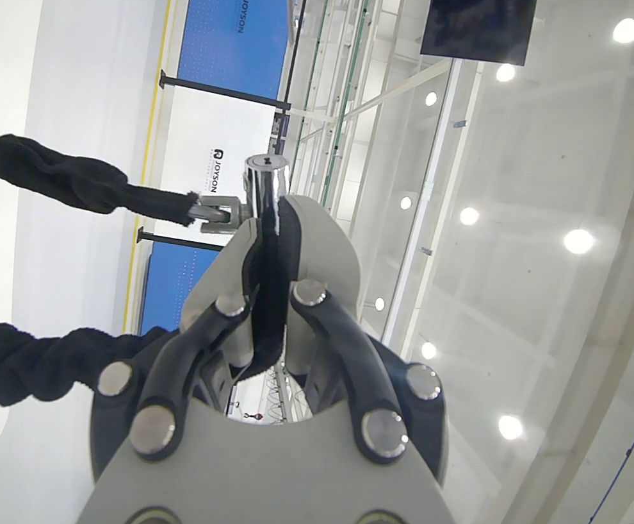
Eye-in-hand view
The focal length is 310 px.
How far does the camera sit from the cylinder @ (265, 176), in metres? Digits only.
0.11
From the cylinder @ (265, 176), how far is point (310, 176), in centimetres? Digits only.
557
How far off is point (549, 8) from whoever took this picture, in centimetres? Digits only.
317
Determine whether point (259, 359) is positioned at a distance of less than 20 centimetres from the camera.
yes
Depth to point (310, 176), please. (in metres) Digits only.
5.47
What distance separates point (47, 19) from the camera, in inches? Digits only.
37
